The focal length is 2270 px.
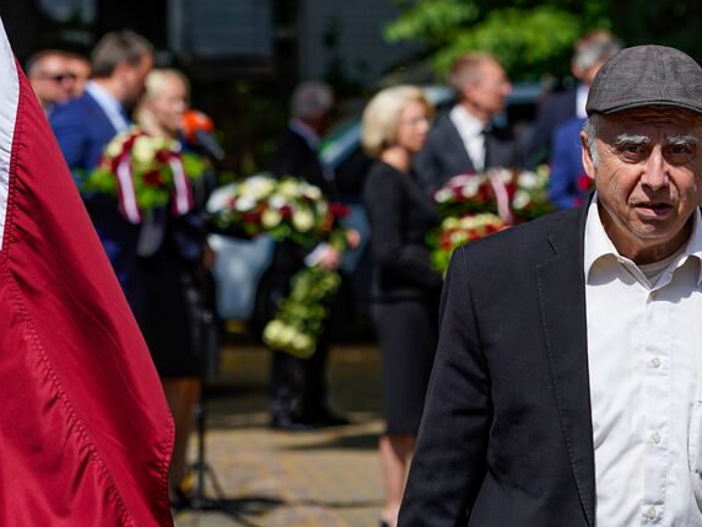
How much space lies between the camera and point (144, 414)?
5099 mm

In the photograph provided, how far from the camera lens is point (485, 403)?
4264 mm

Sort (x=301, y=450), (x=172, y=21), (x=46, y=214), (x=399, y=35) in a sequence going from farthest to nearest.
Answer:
1. (x=172, y=21)
2. (x=399, y=35)
3. (x=301, y=450)
4. (x=46, y=214)

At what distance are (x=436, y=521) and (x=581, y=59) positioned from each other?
305 inches

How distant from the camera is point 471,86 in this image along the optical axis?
11.5 m

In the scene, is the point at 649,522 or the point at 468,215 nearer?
the point at 649,522

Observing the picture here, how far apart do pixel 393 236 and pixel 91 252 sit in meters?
5.61

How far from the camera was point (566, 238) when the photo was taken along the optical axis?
4311 mm

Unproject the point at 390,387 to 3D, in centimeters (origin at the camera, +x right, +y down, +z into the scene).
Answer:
(19, 58, 1070)

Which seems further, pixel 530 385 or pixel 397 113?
pixel 397 113

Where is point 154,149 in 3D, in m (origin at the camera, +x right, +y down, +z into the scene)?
(-0.92, -0.53, 10.66)

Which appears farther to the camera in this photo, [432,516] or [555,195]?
[555,195]

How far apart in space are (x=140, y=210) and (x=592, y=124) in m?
6.67

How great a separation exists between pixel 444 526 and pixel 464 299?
1.42 ft

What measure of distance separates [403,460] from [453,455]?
6628 millimetres

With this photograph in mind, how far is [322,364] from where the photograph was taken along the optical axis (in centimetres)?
1591

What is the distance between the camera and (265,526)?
1169 cm

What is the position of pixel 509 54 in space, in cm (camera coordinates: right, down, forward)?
(158, -207, 2251)

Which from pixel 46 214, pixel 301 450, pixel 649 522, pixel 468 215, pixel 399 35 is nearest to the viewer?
pixel 649 522

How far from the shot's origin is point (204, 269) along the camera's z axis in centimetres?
1130

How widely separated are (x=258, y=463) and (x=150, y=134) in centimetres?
383

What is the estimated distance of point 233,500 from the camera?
41.1ft

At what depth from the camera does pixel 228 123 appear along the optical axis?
96.2 feet
